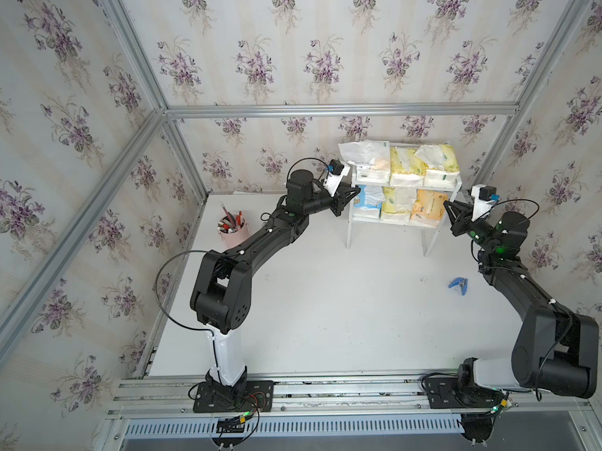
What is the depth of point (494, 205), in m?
0.698
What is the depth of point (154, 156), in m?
0.899
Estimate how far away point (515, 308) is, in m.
0.551
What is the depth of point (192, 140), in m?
1.056
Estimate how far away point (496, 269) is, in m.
0.632
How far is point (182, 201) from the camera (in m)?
1.110
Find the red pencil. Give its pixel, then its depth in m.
(229, 214), 0.994 m
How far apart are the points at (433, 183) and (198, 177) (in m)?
0.915
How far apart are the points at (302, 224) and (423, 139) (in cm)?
65.8
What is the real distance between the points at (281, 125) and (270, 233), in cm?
56.1
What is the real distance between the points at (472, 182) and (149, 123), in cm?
124.0
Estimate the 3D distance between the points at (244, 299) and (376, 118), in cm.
79.0
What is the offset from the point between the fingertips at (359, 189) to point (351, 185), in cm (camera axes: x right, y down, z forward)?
-2.5, -0.9, -2.0
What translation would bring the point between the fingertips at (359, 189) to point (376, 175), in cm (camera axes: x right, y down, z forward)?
3.8, -3.1, -5.7
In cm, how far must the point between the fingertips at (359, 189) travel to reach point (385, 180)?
8.3
